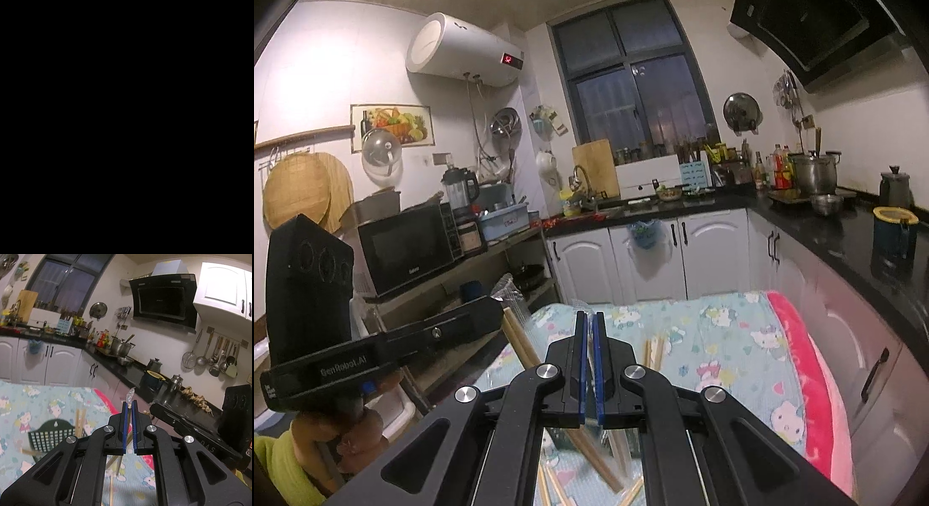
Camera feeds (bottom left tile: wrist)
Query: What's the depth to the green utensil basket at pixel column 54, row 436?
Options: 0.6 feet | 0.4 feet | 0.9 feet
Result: 0.9 feet
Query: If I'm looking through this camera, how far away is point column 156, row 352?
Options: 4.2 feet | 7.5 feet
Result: 4.2 feet
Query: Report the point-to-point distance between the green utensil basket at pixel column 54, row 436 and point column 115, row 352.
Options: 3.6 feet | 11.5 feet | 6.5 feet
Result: 3.6 feet
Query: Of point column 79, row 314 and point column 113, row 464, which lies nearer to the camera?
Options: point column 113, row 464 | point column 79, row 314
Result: point column 113, row 464
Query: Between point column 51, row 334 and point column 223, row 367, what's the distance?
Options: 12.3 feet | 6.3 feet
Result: 6.3 feet
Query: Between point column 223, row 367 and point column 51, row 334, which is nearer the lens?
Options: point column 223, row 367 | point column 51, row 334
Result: point column 223, row 367
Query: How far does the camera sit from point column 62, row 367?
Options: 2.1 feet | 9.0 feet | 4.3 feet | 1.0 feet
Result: 4.3 feet
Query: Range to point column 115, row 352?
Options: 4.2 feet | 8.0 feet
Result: 4.2 feet
